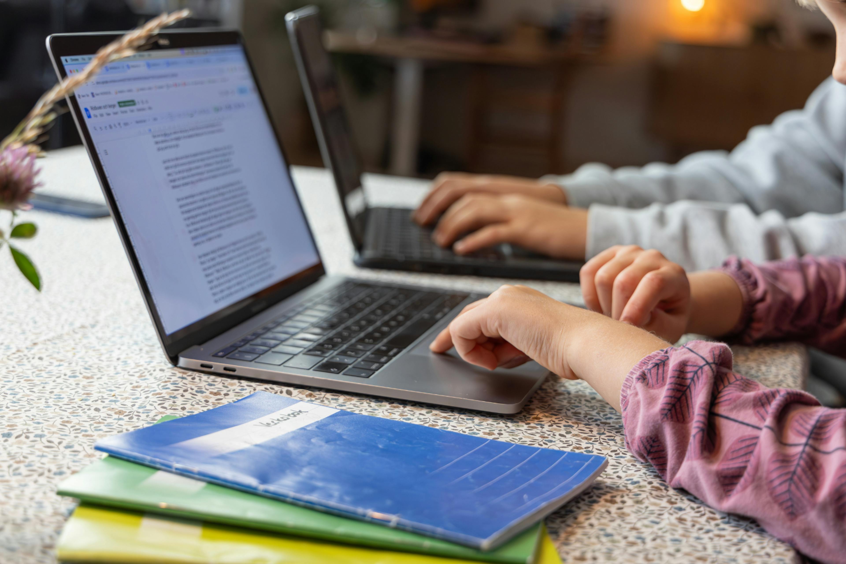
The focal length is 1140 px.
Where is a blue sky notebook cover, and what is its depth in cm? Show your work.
Location: (366, 468)
Edge pixels: (100, 442), (578, 493)
Size in pixels = √((578 - 100)² + (493 - 442)²) = 481 px
Physical size ≈ 18.9 cm
Depth = focal length · physical size / size in pixels = 1140 · 18.9 / 481 = 44.8 cm
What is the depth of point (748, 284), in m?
0.642
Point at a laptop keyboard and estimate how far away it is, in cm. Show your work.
Location: (344, 330)
Edge pixels: (212, 355), (466, 297)
Size in pixels = √((466 - 212)² + (355 - 297)²) = 261 px
Physical size ≈ 13.5 cm
Depth = focal length · physical size / size in pixels = 1140 · 13.5 / 261 = 59.0 cm
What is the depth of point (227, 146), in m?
0.624
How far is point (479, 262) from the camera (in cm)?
74.8
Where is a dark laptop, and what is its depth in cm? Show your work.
Location: (250, 234)
Edge pixels: (51, 38), (487, 410)
Size in pixels = √((487 - 51)² + (410 - 38)²) = 573 px
Physical size ≈ 29.2 cm
Depth = focal length · physical size / size in pixels = 1140 · 29.2 / 573 = 58.1 cm
